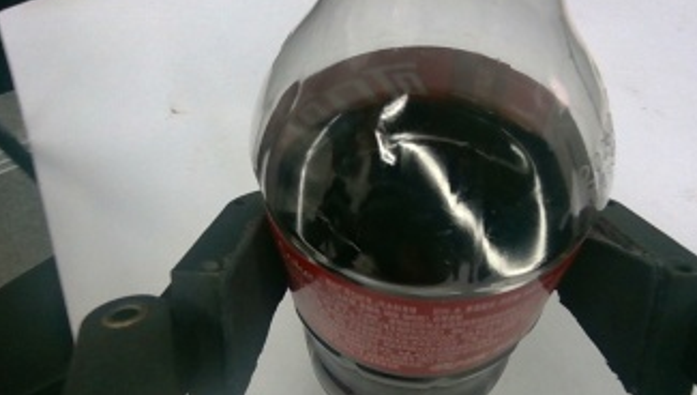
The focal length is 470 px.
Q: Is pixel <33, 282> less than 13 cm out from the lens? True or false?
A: False
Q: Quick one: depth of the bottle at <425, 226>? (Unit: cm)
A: Estimated at 6.6 cm.
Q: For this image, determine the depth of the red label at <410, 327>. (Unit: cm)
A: The depth is 7.2 cm.
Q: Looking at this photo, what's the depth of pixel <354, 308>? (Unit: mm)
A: It's about 73 mm away.
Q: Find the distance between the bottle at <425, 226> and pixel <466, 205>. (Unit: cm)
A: Approximately 0.7 cm.
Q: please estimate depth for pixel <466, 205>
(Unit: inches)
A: Around 2.6 in.
